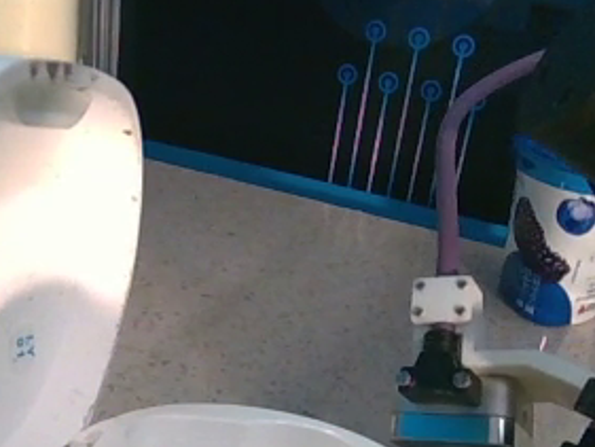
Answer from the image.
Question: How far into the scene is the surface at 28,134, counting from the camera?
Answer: Approximately 7.1 cm

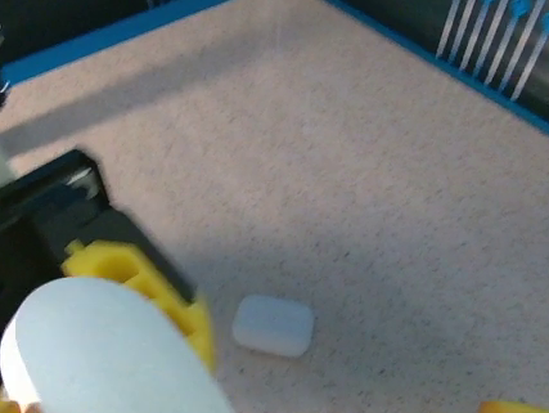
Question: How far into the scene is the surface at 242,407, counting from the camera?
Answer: Approximately 35.1 cm

